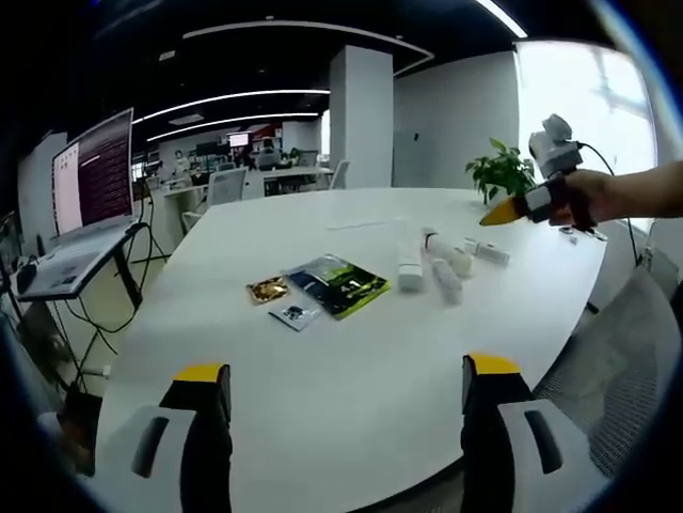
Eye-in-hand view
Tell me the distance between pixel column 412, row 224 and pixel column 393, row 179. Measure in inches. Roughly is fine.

roughly 146 in

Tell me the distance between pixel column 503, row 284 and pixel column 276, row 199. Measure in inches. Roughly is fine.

roughly 38 in

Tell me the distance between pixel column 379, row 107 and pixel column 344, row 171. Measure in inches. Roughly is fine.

roughly 56 in

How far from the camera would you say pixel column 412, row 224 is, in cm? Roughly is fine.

roughly 66 cm

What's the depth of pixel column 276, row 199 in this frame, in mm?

roughly 1022 mm

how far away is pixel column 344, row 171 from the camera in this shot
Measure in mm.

roughly 2139 mm

